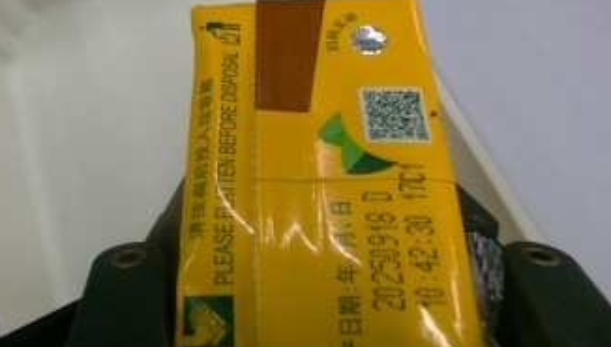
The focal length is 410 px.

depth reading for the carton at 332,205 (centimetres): 7.1
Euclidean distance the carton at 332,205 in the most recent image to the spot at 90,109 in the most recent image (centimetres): 21.4
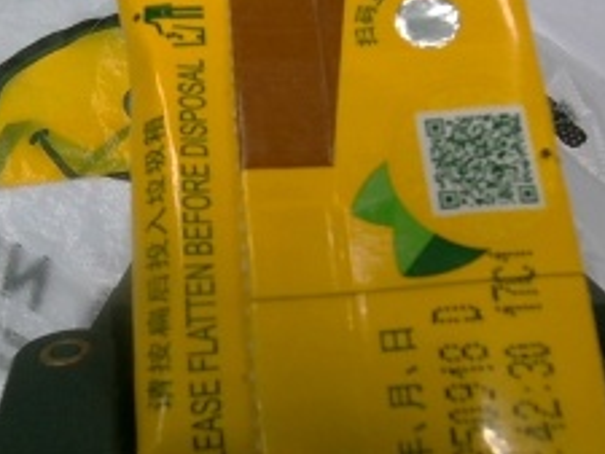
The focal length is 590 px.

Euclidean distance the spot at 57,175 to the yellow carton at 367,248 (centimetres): 12.9
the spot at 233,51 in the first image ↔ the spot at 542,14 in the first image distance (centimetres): 26.3
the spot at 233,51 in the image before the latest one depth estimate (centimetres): 8.3
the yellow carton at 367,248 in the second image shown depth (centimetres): 6.5
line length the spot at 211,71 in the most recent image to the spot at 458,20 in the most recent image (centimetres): 3.0
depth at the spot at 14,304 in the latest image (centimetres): 15.8
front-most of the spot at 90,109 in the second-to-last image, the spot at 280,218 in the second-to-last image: spot at 280,218 in the second-to-last image
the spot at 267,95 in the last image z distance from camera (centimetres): 6.9
